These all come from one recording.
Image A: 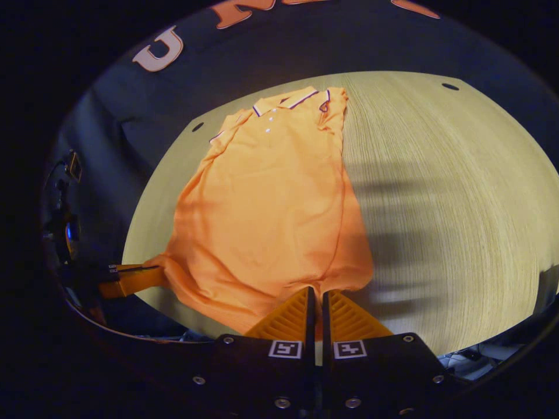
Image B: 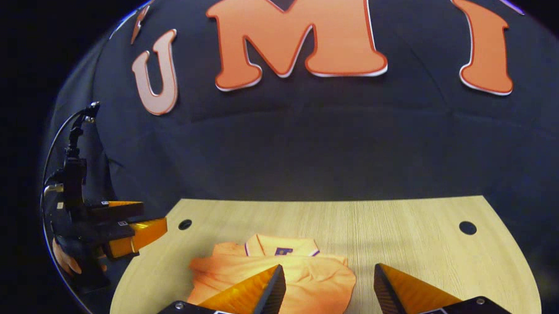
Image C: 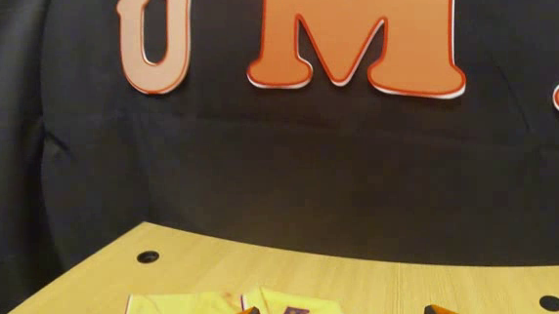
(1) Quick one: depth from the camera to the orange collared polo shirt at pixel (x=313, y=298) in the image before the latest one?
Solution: ~25.4 centimeters
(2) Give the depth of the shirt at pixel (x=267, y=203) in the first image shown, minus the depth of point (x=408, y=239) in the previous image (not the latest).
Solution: -9.0 centimeters
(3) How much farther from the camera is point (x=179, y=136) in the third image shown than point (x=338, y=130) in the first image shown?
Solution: 38.8 centimeters
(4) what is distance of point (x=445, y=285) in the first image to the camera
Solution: ~11.0 centimeters
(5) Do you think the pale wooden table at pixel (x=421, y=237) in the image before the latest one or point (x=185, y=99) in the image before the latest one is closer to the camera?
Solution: the pale wooden table at pixel (x=421, y=237) in the image before the latest one
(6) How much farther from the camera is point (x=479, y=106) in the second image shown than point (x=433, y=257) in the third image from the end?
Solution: 11.9 centimeters
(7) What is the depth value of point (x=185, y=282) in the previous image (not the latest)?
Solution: ~33.6 centimeters
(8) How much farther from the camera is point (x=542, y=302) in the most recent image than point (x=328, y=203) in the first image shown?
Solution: 14.2 centimeters
